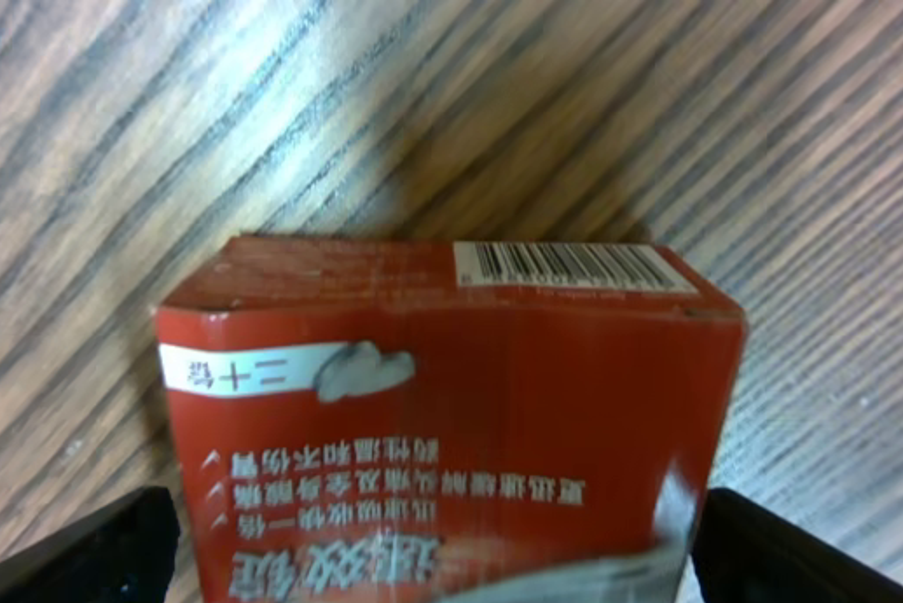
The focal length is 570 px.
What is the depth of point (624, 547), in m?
0.074
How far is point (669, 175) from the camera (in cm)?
8.9
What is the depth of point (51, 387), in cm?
10.3
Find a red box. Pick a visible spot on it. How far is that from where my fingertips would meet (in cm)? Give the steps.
Where the fingertips would meet: at (425, 520), depth ≈ 9.5 cm
Red box: at (449, 401), depth ≈ 6.8 cm
Forward = object depth - fingertip depth = 6.8 - 9.5 = -2.7 cm
Right of the fingertips ≈ 0.3 cm
Down from the fingertips ≈ -2.4 cm
Total distance = sqrt(forward^2 + right^2 + down^2) = sqrt((-2.7)^2 + 0.3^2 + (-2.4)^2) = 3.6 cm
